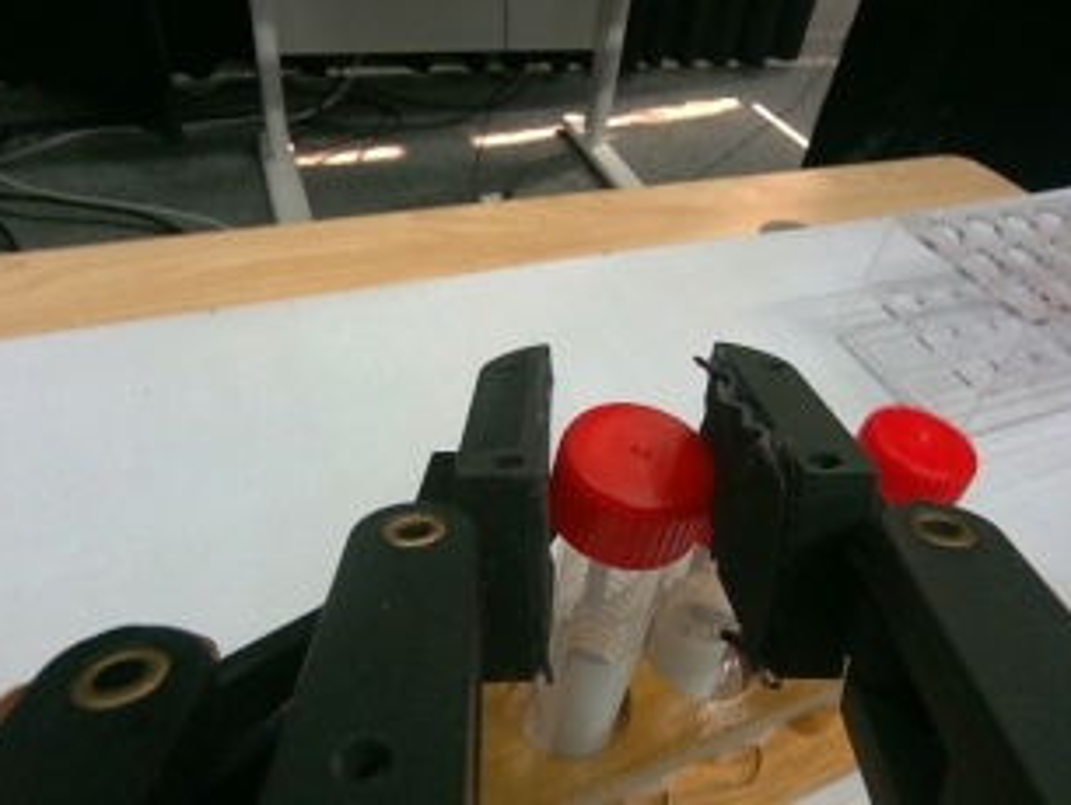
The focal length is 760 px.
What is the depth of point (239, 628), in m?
0.232
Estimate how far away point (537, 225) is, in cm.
46.7
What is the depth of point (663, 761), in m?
0.136
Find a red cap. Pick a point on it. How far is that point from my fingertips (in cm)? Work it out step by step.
Where the fingertips would meet: pixel (624, 437), depth ≈ 11.4 cm
Red cap: pixel (635, 467), depth ≈ 8.6 cm
Forward = object depth − fingertip depth = 8.6 − 11.4 = -2.8 cm
Right of the fingertips ≈ -0.1 cm
Down from the fingertips ≈ 0.2 cm
Straight-line distance = √(forward² + right² + down²) = √((-2.8)² + (-0.1)² + 0.2²) = 2.8 cm
